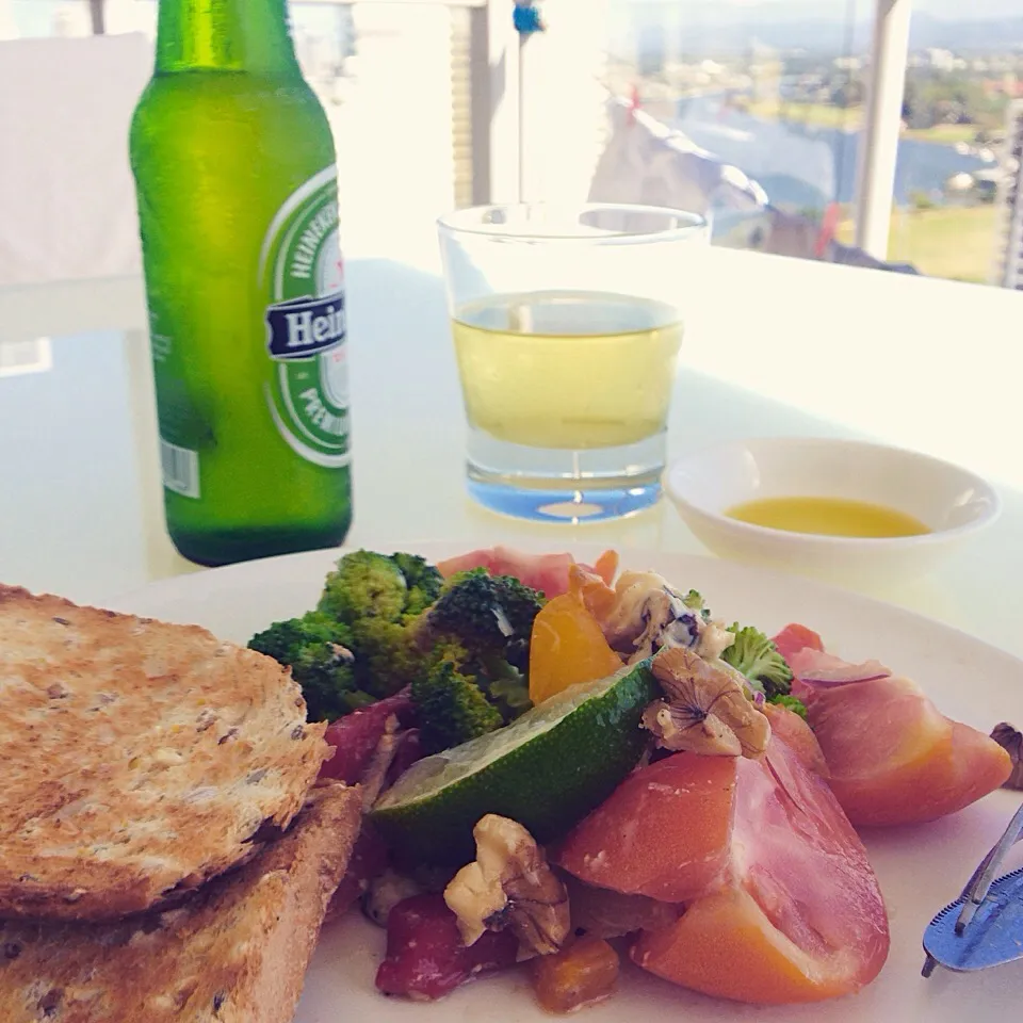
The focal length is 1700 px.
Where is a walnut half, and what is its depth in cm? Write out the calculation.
Location: (509, 890)
Endpoints: (473, 828), (550, 954)
Span in the image = sqrt((550 - 473)^2 + (954 - 828)^2) = 148 px
Real span ≈ 2.8 cm
Depth = focal length * real span / span in the image = 1700 * 2.8 / 148 = 32.2 cm
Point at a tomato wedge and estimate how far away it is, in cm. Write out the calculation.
Location: (740, 877)
Endpoints: (609, 800), (883, 960)
Span in the image = sqrt((883 - 609)^2 + (960 - 800)^2) = 317 px
Real span ≈ 6.0 cm
Depth = focal length * real span / span in the image = 1700 * 6.0 / 317 = 32.2 cm
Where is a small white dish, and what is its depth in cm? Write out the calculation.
Location: (830, 478)
Endpoints: (667, 491), (996, 517)
Span in the image = sqrt((996 - 667)^2 + (517 - 491)^2) = 330 px
Real span ≈ 9.8 cm
Depth = focal length * real span / span in the image = 1700 * 9.8 / 330 = 50.5 cm
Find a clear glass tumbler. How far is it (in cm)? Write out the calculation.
Location: (568, 351)
Endpoints: (559, 519), (574, 208)
Span in the image = sqrt((574 - 559)^2 + (519 - 208)^2) = 311 px
Real span ≈ 9.4 cm
Depth = focal length * real span / span in the image = 1700 * 9.4 / 311 = 51.4 cm
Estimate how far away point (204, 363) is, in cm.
46.9
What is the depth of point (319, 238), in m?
0.458
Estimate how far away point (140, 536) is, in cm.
53.5
